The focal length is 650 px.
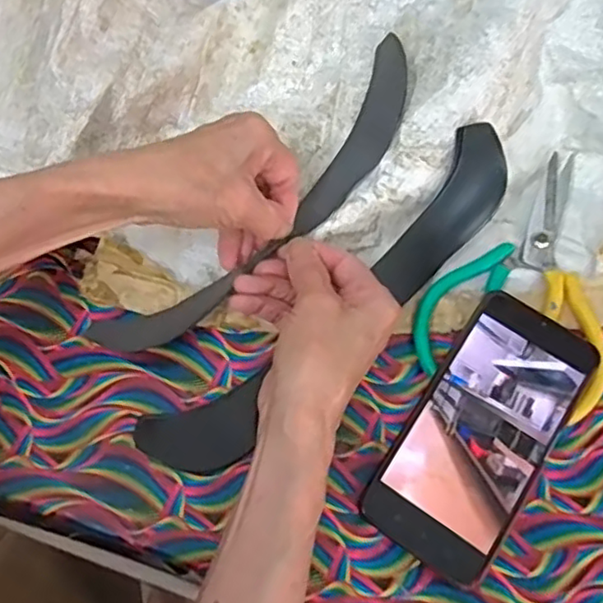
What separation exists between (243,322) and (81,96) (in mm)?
189

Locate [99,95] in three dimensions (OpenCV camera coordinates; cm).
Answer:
(-13.8, -14.1, 42.5)

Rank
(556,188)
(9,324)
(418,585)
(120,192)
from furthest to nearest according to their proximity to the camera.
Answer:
(556,188)
(9,324)
(418,585)
(120,192)

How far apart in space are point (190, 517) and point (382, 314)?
16.2cm

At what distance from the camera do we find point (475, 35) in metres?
0.42

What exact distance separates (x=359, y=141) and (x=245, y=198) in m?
0.12

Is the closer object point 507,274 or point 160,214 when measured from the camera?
point 160,214

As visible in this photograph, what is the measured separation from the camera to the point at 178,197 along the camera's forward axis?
13.11 inches

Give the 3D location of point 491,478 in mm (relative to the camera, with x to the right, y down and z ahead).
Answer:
(108, 101, 390)

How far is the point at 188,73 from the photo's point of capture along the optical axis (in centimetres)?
46.4

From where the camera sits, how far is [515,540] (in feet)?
1.29

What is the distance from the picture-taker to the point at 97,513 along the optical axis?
14.85 inches

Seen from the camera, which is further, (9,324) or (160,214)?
(9,324)

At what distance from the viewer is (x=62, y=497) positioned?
0.38 meters

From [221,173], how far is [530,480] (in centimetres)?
24.7

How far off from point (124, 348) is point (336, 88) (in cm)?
23.6

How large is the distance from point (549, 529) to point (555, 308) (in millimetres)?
134

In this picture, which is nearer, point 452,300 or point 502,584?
point 502,584

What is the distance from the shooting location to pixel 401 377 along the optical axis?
42.5 cm

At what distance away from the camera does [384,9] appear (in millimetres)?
457

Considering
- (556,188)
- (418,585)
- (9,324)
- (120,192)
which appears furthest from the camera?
(556,188)

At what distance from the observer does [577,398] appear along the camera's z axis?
408 millimetres

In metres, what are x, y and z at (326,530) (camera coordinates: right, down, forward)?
(0.013, 0.131, 0.385)
